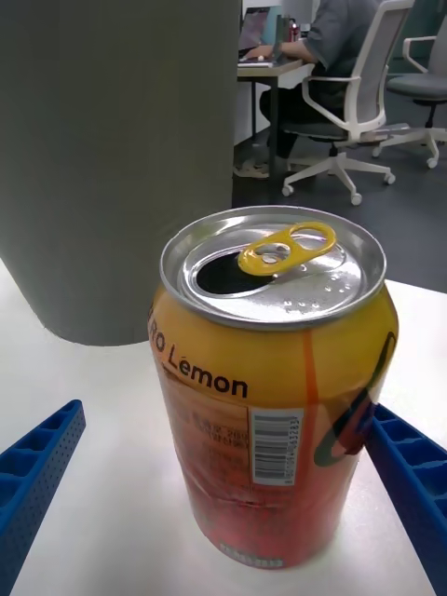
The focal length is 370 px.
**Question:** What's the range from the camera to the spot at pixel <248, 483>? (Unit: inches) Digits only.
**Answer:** 3.8

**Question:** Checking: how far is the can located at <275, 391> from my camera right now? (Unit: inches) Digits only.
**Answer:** 2.9

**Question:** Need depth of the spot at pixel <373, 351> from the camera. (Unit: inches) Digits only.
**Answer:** 3.1

